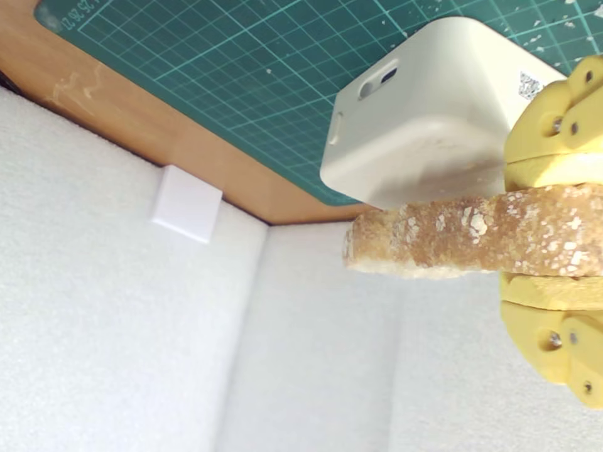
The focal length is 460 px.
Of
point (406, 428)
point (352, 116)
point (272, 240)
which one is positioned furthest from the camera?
point (272, 240)

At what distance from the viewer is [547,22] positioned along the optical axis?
234 mm

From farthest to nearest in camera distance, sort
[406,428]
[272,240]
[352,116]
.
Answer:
[272,240]
[406,428]
[352,116]

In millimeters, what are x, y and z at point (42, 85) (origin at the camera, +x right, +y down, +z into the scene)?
(-229, -125, 397)

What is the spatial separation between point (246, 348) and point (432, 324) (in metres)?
0.24

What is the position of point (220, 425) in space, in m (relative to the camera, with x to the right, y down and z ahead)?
(-0.099, 0.246, 0.560)

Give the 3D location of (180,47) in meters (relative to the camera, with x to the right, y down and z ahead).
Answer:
(-0.080, -0.118, 0.306)

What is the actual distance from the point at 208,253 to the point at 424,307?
259mm

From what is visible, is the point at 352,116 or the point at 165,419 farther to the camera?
the point at 165,419

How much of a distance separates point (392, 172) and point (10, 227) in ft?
1.13

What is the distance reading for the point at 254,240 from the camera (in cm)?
61.9

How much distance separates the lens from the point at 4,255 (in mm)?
400

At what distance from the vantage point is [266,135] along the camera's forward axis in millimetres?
392

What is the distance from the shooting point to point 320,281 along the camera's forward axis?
0.54m

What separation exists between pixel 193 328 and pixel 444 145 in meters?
0.39

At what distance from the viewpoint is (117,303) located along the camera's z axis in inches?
18.63

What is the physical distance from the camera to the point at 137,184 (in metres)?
0.50

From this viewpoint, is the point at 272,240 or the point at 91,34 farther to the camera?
the point at 272,240

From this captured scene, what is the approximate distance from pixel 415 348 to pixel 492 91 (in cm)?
26.7

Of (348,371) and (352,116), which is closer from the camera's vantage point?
(352,116)

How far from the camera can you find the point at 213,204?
555 millimetres

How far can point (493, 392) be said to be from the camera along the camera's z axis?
15.03 inches

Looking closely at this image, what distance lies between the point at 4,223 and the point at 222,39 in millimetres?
272
